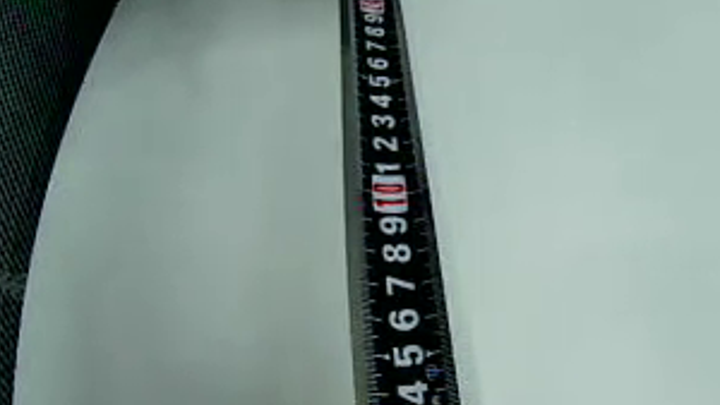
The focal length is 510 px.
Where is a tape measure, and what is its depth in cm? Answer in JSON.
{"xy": [406, 365], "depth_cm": 12.6}
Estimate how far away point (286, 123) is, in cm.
17.3
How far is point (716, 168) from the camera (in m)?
0.164
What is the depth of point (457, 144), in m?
0.168
